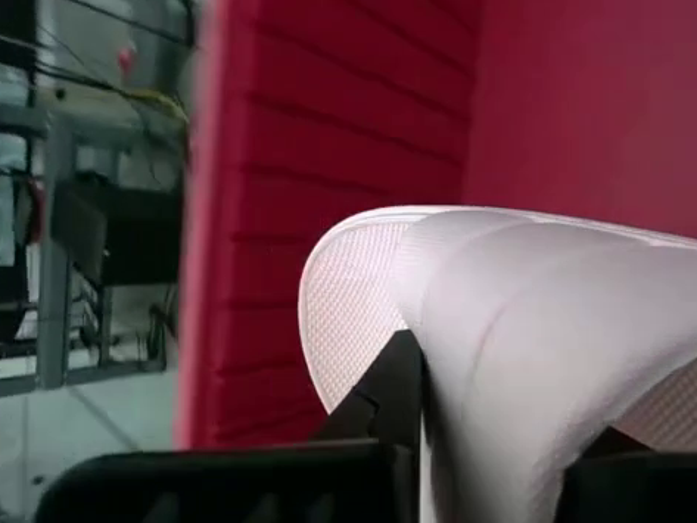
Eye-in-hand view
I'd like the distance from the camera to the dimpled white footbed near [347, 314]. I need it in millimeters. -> 134 millimeters.
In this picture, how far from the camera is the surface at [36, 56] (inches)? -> 98.9 inches.
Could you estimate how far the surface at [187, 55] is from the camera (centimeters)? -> 257.6 centimeters.
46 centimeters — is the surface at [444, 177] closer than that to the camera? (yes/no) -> Yes.
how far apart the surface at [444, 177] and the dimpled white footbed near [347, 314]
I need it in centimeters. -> 20.9 centimeters.
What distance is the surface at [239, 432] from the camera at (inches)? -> 9.3 inches.
